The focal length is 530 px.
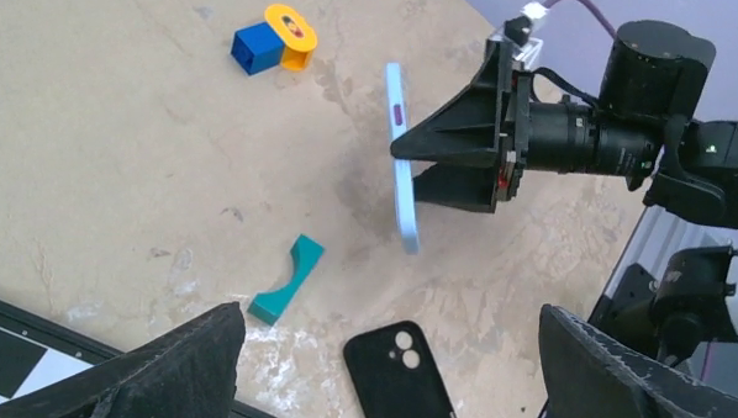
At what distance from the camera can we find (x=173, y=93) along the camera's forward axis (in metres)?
0.512

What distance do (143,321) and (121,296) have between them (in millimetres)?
25

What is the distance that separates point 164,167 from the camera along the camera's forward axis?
0.475 metres

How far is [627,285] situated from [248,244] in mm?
429

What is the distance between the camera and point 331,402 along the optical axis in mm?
427

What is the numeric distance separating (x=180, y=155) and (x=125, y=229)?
3.29 inches

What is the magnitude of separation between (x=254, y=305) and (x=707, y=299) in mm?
385

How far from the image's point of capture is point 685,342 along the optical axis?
1.500ft

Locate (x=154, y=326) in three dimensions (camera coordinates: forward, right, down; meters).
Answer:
(0.411, -0.160, 0.089)

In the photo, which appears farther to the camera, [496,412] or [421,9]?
[421,9]

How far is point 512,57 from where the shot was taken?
396 millimetres

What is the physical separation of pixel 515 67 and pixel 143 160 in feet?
1.043

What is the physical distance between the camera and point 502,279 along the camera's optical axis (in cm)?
54.5

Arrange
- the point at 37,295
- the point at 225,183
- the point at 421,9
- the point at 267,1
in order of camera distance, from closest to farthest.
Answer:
the point at 37,295, the point at 225,183, the point at 267,1, the point at 421,9

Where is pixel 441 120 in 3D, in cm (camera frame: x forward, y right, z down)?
(40.1, 5.5, -6.7)

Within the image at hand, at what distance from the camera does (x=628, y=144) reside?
390 mm

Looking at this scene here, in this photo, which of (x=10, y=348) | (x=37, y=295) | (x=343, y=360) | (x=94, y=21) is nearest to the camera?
(x=10, y=348)

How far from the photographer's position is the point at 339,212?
0.514 metres

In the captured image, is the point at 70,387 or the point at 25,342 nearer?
the point at 70,387

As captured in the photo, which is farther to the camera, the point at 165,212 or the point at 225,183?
the point at 225,183

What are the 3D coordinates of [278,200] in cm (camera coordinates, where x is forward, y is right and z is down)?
(49.7, -8.2, -0.7)

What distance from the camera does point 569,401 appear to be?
113mm

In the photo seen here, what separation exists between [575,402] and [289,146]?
0.449 metres
